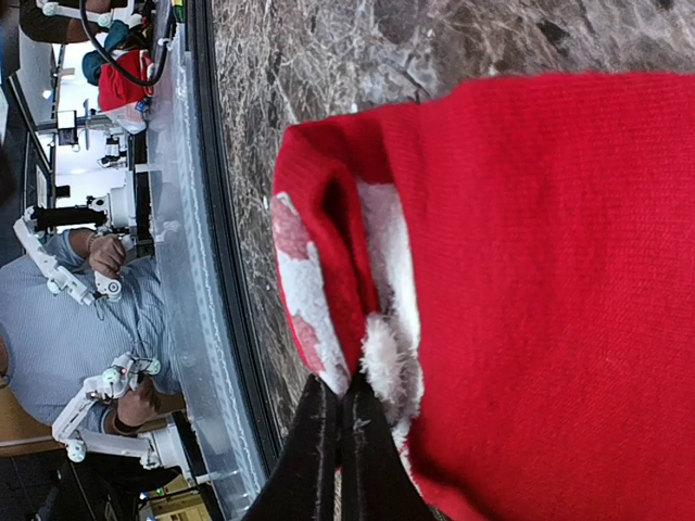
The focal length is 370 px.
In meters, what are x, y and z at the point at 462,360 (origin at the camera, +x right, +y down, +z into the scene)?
(0.019, 0.015, 0.053)

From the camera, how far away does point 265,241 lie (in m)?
0.142

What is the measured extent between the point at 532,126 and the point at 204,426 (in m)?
0.471

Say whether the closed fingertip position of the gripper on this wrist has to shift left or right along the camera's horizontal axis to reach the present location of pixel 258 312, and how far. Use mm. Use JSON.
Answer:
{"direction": "left", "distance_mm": 36}

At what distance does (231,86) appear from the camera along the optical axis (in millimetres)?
158

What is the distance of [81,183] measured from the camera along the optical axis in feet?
9.006

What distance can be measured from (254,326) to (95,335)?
824 mm

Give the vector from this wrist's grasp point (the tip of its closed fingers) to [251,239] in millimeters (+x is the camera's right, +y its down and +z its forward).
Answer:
(-38, -39, 75)

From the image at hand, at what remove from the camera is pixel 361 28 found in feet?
0.247

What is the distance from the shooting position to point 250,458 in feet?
0.715

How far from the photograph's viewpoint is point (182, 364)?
48.1 centimetres

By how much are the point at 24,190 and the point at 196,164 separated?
11.850ft

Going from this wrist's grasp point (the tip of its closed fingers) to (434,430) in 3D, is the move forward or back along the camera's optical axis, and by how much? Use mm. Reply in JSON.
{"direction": "back", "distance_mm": 18}

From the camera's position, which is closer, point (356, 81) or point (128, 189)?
point (356, 81)

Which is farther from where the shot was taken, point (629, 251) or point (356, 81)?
point (356, 81)

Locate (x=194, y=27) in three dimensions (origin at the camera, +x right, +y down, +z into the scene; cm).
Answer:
(-10.3, -17.0, 22.0)

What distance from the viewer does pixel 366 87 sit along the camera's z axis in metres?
0.077

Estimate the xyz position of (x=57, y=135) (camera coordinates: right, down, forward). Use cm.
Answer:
(-255.7, -115.8, 260.8)

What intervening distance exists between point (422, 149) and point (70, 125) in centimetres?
375.1

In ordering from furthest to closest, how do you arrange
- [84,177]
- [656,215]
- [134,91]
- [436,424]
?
1. [84,177]
2. [134,91]
3. [436,424]
4. [656,215]

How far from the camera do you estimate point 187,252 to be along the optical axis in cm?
28.6

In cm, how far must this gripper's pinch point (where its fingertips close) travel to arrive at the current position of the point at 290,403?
7.5

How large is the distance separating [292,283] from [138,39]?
0.614m

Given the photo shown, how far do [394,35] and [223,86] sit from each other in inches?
5.22

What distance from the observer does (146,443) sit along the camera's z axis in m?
0.816

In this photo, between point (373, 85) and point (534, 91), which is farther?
point (373, 85)

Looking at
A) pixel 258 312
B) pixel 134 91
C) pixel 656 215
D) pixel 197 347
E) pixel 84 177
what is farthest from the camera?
pixel 84 177
